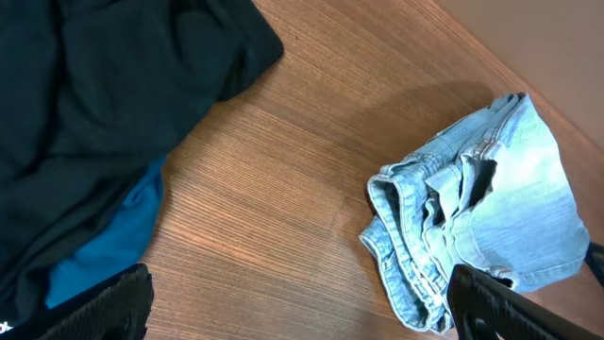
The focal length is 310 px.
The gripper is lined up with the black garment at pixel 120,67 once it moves eleven centimetres to the left and five centimetres up.
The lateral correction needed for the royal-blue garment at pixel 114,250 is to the left.
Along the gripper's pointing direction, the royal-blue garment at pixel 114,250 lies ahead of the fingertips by ten centimetres.
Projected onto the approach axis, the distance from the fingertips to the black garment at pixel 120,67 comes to twelve centimetres.
